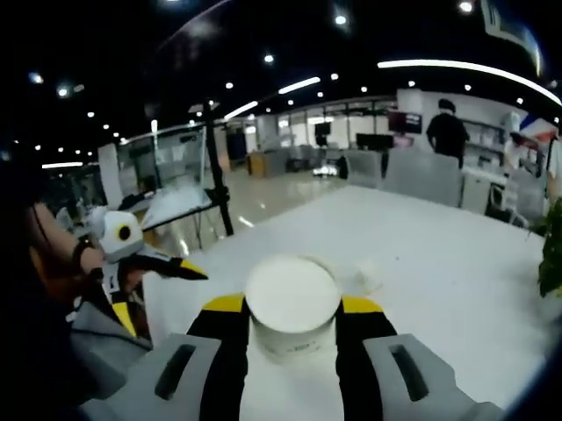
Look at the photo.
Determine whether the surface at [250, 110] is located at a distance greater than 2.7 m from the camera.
yes

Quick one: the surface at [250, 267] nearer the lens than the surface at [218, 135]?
yes

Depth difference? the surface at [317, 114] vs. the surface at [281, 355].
That's about 5.16 m.

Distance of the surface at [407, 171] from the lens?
Close to 0.88 m.

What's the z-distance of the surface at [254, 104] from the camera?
Close to 5.09 m.

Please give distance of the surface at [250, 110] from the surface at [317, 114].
2.15 m

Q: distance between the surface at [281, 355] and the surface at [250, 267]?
Somewhere around 0.40 m.

